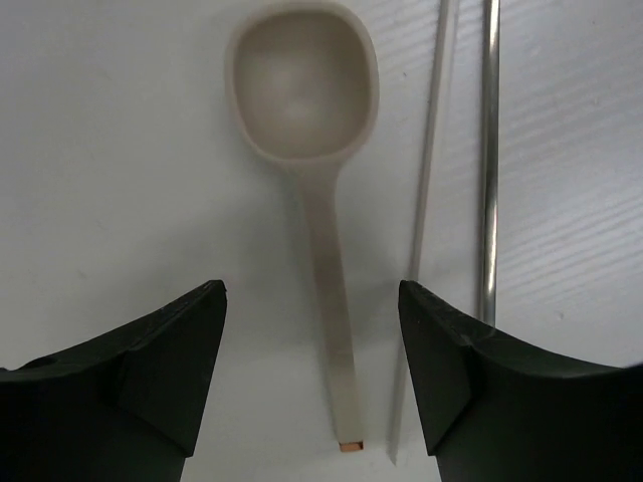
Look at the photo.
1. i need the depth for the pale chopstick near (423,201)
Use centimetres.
The pale chopstick near (423,201) sits about 14.5 cm away.
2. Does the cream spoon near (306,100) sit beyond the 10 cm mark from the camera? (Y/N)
Y
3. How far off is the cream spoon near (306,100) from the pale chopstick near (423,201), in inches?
About 2.2 in apart.
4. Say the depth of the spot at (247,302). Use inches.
Roughly 6.4 in from the viewpoint.
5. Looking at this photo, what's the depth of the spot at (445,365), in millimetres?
90 mm or so.
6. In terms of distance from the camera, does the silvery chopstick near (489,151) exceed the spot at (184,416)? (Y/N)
Y
